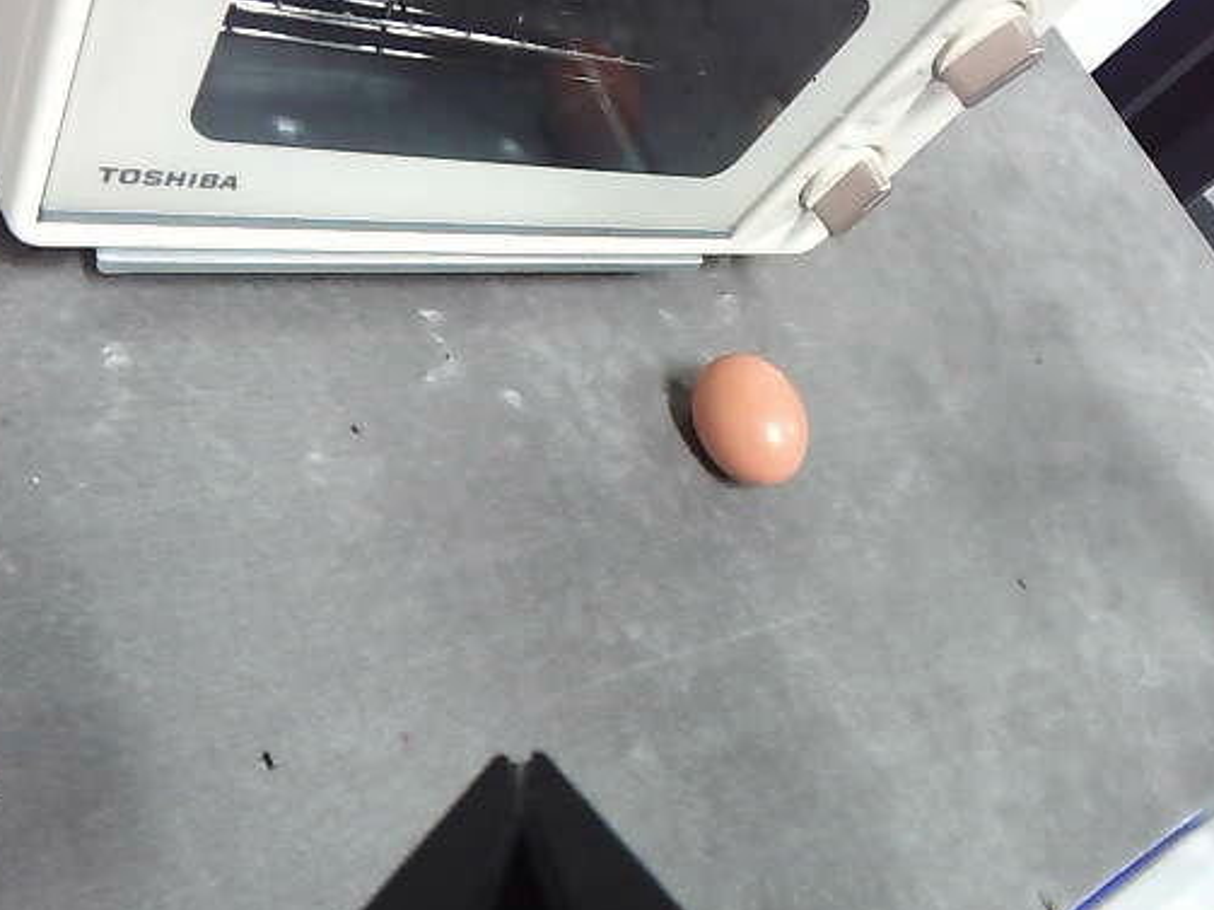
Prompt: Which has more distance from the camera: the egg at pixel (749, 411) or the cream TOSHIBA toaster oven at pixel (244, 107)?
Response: The egg.

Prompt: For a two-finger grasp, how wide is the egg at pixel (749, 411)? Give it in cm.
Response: 4.6 centimeters.

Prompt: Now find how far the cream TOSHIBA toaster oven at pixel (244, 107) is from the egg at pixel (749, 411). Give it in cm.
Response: 23.1 centimeters.

